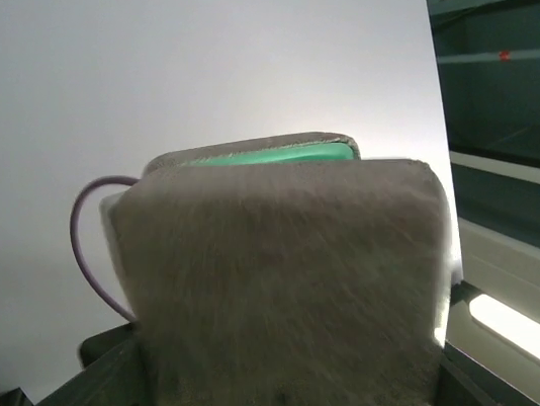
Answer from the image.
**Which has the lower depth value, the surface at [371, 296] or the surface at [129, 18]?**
The surface at [371, 296]

